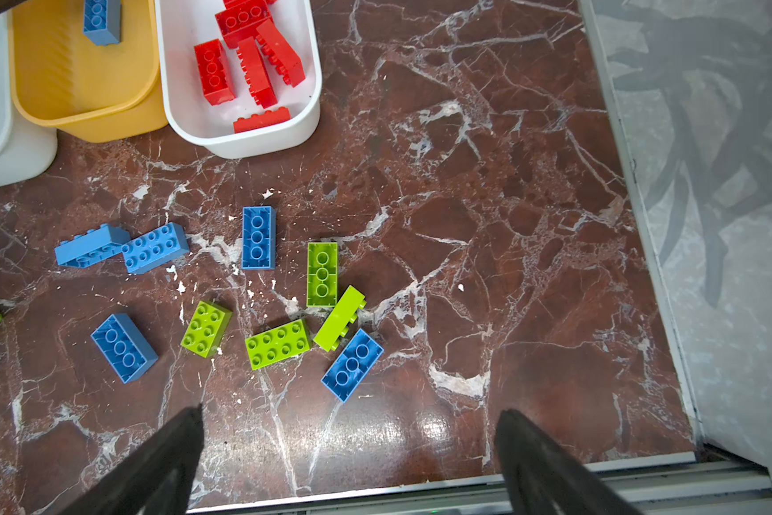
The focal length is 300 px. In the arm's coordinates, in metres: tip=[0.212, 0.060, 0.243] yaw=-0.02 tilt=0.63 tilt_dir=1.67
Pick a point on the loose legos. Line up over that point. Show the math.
Loose legos: at (259, 237)
Spot straight below the gripper: (359, 339)
Offset right in the image ≈ -0.112 m
Offset up in the image ≈ 0.105 m
Image right, in the arm's axes = (cos(yaw), sin(yaw)) = (cos(-0.02), sin(-0.02)) = (1.000, -0.020)
Image up, in the arm's axes = (-sin(yaw), cos(yaw)) = (0.020, 1.000)
Move = offset right * image right + offset up * image up = -0.112 * (1.000, -0.020) + 0.105 * (0.020, 1.000) = (-0.110, 0.107) m
Goal = tip + move = (0.212, 0.060) + (-0.110, 0.107) = (0.102, 0.167) m
Distance to move = sqrt((-0.110)^2 + 0.107^2) = 0.153 m
Lined up before the move (within 0.02 m)? 0.153 >= 0.02, so no
